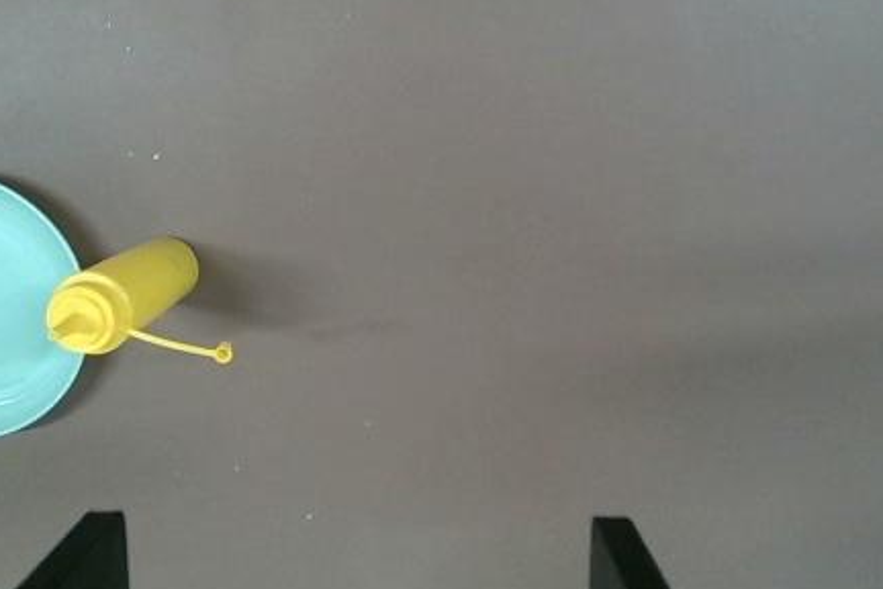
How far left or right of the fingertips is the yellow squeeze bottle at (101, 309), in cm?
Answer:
To be in line with the yellow squeeze bottle at (101, 309), the fingertips should slide 15.8 centimetres left.
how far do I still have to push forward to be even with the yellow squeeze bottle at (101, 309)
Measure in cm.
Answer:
The along-axis distance from the fingertips to the yellow squeeze bottle at (101, 309) works out to 26.6 centimetres.
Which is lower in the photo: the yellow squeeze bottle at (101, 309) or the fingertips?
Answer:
In the photo, the fingertips appear lower than the yellow squeeze bottle at (101, 309).
